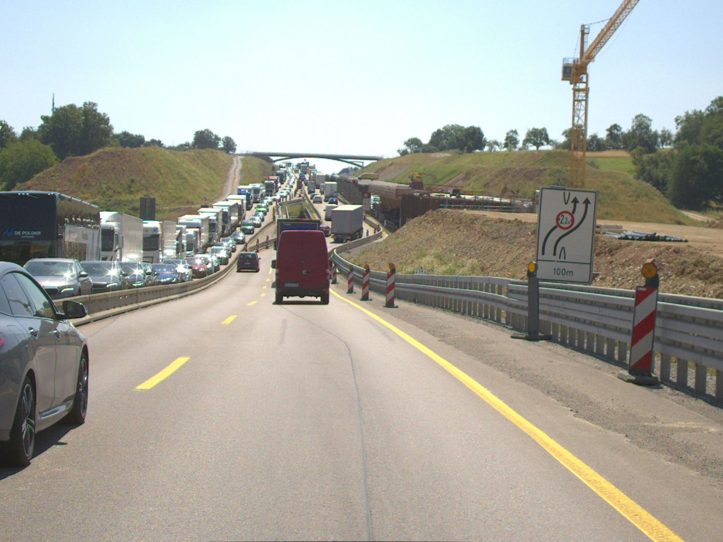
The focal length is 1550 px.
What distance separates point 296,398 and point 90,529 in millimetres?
7637

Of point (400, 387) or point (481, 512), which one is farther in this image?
point (400, 387)

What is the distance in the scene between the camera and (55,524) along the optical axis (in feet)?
27.6

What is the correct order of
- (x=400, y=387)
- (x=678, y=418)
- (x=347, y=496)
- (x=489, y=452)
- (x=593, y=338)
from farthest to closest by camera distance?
1. (x=593, y=338)
2. (x=400, y=387)
3. (x=678, y=418)
4. (x=489, y=452)
5. (x=347, y=496)

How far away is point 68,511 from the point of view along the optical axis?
29.0 feet

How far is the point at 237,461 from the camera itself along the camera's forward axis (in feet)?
36.7

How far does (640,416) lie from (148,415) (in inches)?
185

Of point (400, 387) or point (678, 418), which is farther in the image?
point (400, 387)

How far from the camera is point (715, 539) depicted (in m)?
8.38

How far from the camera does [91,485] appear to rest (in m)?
9.80

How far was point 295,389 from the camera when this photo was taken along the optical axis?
16.9 meters

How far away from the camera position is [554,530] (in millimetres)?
8620

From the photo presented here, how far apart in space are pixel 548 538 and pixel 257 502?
6.51 ft

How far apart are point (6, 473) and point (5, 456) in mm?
176

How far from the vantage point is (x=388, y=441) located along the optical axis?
488 inches

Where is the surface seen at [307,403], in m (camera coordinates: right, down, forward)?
(-0.53, 1.30, 15.33)

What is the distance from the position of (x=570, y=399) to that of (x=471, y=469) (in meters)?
5.92

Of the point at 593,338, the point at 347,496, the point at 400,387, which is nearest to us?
the point at 347,496

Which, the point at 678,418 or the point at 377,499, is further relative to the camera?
the point at 678,418

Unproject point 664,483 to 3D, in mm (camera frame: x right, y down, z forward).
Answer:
(2042, 1425, 10471)

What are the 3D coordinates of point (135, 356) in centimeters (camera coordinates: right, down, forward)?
(-312, 118, 2134)

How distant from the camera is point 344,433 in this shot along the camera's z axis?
12682 mm

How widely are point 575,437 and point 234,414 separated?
10.6ft
